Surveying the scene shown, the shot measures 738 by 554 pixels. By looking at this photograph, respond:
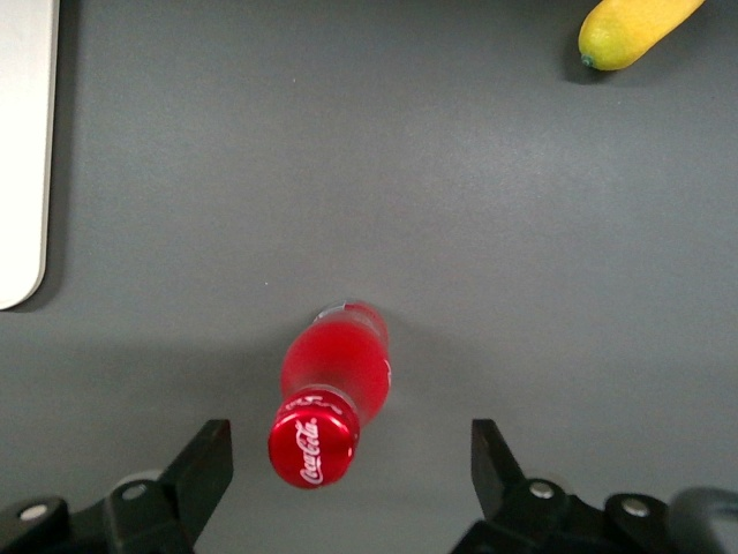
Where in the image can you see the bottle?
(336, 380)

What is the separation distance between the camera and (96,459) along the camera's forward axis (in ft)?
1.05

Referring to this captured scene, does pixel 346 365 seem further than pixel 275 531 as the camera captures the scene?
No

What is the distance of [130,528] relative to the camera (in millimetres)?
83

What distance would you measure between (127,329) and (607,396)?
13.81 inches

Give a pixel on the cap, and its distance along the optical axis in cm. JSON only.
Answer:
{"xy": [314, 439], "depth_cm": 12.7}

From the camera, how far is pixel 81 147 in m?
0.31

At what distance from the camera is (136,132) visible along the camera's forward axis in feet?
1.01

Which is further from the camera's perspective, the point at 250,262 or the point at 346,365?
the point at 250,262

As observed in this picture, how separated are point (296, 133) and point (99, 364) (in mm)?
217

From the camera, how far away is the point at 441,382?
321 mm

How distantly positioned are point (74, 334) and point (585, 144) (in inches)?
15.31

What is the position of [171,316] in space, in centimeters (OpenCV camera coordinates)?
(-14.5, 2.8, 31.5)

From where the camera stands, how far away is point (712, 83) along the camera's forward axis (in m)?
0.32

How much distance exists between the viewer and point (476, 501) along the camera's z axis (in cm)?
32.6

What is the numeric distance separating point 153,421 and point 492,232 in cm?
27.9

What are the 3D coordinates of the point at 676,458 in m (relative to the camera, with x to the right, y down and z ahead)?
(0.225, 0.135, 0.328)

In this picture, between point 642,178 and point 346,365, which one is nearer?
point 346,365

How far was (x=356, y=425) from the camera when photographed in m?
0.13
